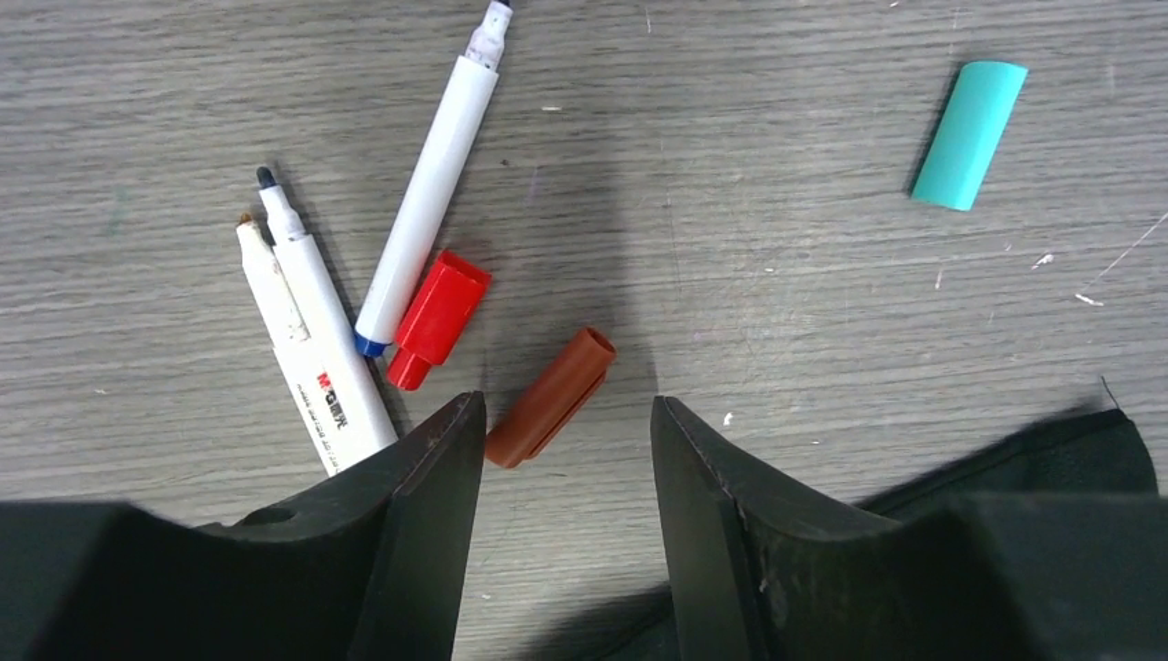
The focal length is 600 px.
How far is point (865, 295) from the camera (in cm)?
14.8
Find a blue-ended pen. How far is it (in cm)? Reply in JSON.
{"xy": [430, 192], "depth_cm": 12.9}
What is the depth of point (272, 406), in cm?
15.5
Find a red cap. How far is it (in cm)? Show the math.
Position in the image: (438, 318)
Opposite edges: (398, 385), (468, 262)
Span in the image = sqrt((468 - 398)^2 + (385 - 262)^2) = 142 px
True span ≈ 3.4 cm
Depth = focal length * true span / span in the image = 600 * 3.4 / 142 = 14.4 cm
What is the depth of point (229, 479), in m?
0.163
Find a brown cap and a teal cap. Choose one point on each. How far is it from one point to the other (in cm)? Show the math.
Brown cap: pixel (550, 401), depth ≈ 14.7 cm
Teal cap: pixel (970, 134), depth ≈ 12.7 cm
Offset in the image plane ≈ 10.9 cm
Depth offset = 14.7 - 12.7 = 2.0 cm
Total distance = sqrt(offset in the image plane^2 + depth offset^2) = sqrt(10.9^2 + 2.0^2) = 11.1 cm
